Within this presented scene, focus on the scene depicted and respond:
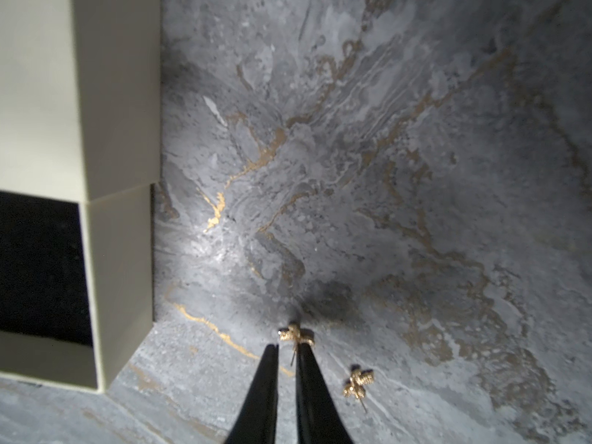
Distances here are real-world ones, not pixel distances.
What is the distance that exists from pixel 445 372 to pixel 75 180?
0.508ft

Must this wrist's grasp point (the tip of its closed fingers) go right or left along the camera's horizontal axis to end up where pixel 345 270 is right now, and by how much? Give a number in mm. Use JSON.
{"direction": "right", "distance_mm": 22}

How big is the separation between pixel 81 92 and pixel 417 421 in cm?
17.7

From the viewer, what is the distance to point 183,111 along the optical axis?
3.46 inches

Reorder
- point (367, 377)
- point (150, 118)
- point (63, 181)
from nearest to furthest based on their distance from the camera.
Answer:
point (63, 181), point (150, 118), point (367, 377)

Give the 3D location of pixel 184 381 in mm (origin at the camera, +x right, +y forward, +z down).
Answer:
(-55, 122, 73)

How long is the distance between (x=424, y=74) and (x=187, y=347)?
0.466ft

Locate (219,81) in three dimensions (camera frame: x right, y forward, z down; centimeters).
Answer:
(-2.7, 8.5, -4.6)

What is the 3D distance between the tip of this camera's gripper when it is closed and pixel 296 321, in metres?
0.017

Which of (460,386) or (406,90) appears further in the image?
(460,386)

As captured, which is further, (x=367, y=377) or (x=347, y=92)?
(x=367, y=377)

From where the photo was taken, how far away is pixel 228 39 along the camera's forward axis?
0.267 feet

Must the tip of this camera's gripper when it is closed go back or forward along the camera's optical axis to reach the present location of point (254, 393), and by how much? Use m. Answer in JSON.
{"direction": "back", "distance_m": 0.028}

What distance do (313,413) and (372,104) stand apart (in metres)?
0.088

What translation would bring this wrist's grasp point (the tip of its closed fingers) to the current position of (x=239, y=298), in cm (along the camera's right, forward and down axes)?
(-2.3, 1.2, -1.8)

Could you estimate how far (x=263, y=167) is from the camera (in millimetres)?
93

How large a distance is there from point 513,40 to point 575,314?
0.348ft

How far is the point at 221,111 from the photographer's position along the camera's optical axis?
88 mm

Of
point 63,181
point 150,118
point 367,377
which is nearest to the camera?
point 63,181

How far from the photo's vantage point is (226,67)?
0.275 ft

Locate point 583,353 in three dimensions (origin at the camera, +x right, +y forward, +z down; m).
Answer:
(0.126, 0.113, 0.054)

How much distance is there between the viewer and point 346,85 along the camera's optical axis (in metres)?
0.085

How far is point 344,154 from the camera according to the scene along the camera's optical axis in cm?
9.1

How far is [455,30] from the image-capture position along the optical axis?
80mm

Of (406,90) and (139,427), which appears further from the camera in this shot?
(139,427)

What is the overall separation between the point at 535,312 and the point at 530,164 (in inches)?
2.35

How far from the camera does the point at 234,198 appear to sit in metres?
0.096
